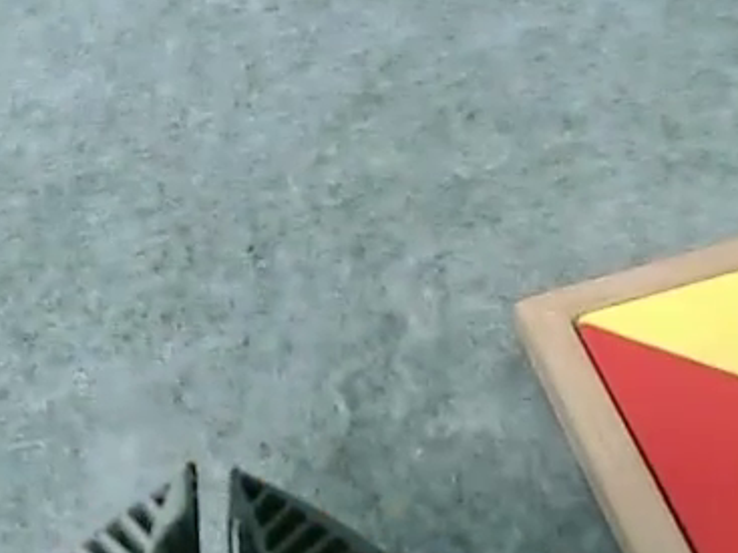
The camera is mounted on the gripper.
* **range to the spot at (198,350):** 21.9 centimetres
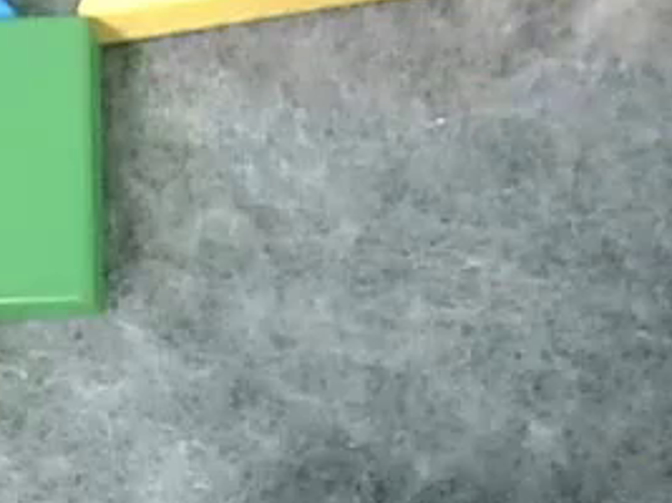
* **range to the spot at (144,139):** 14.6 centimetres
